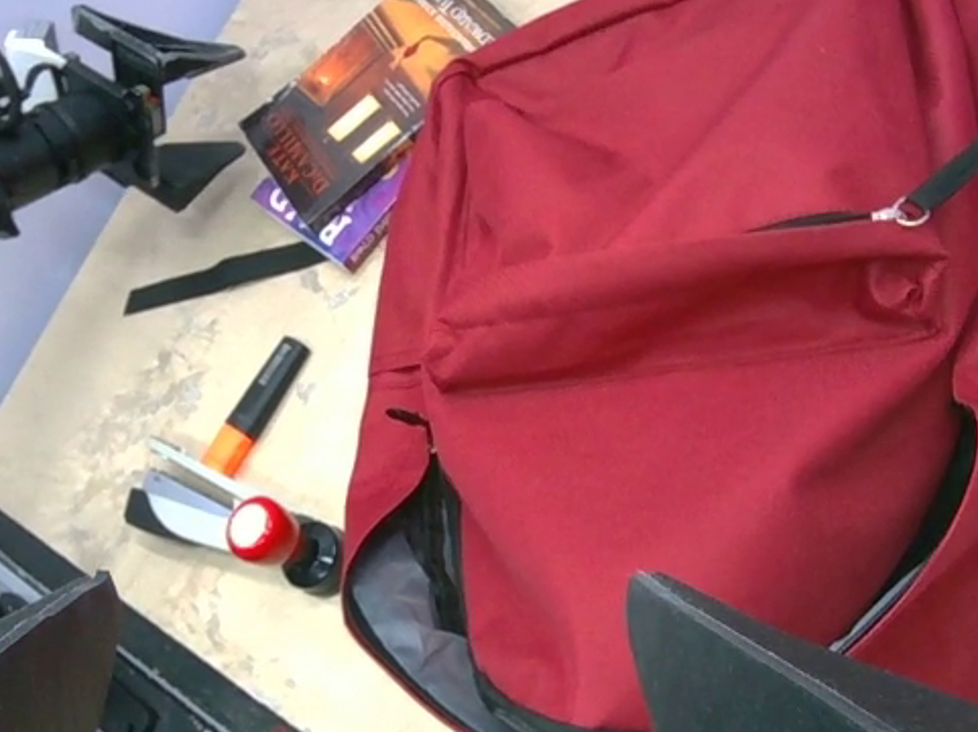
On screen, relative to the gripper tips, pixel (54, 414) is higher.
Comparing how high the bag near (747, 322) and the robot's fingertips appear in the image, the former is higher.
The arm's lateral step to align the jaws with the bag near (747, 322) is 16 cm to the right.
